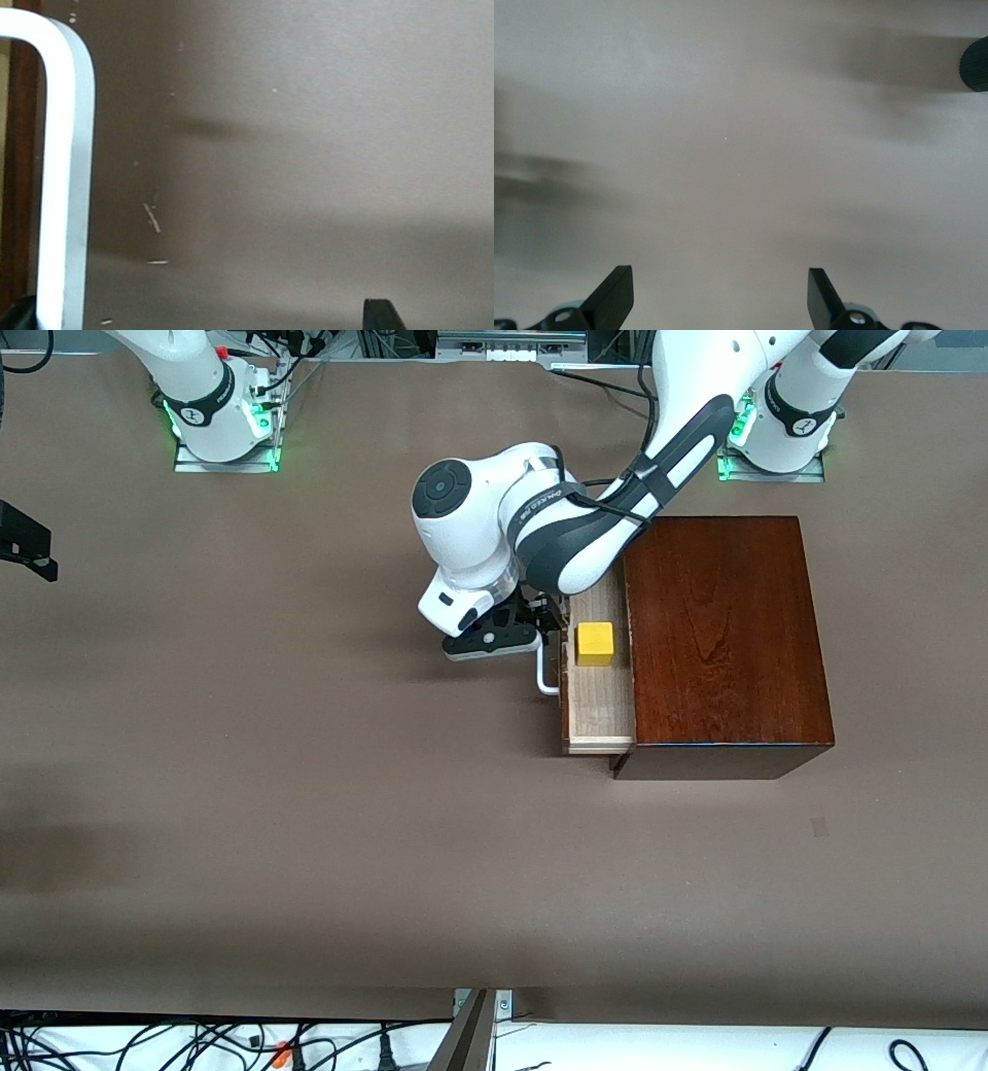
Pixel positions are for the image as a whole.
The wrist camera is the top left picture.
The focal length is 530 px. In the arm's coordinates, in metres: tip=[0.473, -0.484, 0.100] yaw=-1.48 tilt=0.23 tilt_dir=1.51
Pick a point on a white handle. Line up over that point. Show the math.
White handle: pixel (66, 186)
Spot straight below the gripper: (271, 220)
Gap right in the picture ≈ -0.025 m
Gap up in the picture ≈ 0.045 m
Picture right, in the arm's axes = (cos(yaw), sin(yaw)) = (cos(-1.48), sin(-1.48)) = (0.091, -0.996)
Picture up, in the arm's axes = (-sin(yaw), cos(yaw)) = (0.996, 0.091)
Move = gap right × picture right + gap up × picture up = -0.025 × (0.091, -0.996) + 0.045 × (0.996, 0.091) = (0.043, 0.029) m
New position = tip + move = (0.473, -0.484) + (0.043, 0.029) = (0.516, -0.455) m
Distance to move = √(0.043² + 0.029²) = 0.052 m
Lined up already (within 0.02 m)? 0.052 ≥ 0.02, so no
